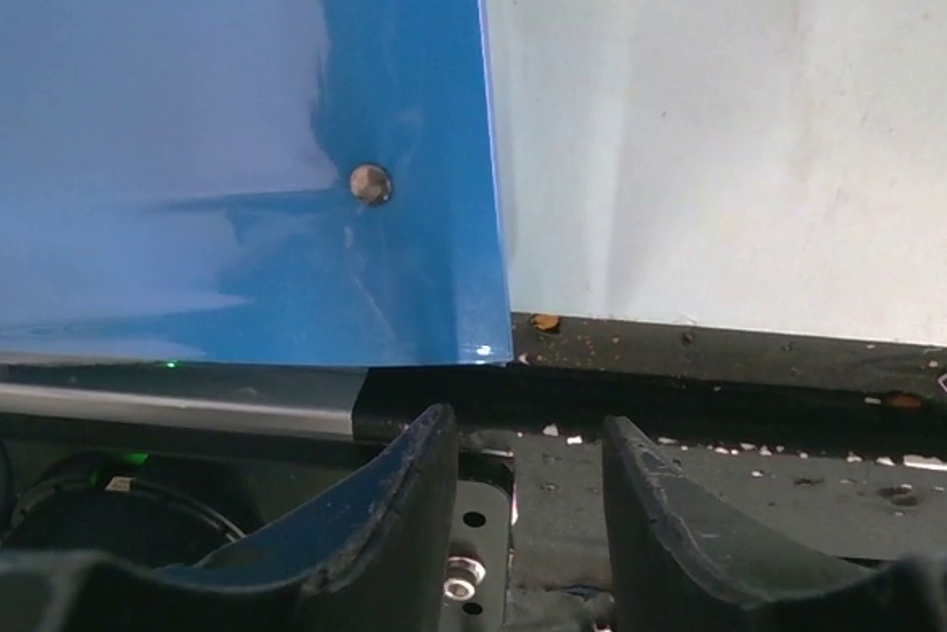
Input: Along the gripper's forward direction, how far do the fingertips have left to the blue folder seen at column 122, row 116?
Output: The blue folder seen at column 122, row 116 is 4.1 centimeters ahead.
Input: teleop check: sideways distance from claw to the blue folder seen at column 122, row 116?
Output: I'd say 8.0 centimeters to the left.
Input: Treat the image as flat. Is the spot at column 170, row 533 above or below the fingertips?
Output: The spot at column 170, row 533 appears below the fingertips in the image.
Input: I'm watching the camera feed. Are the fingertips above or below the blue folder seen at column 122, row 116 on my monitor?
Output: The fingertips appear below the blue folder seen at column 122, row 116 in the image.
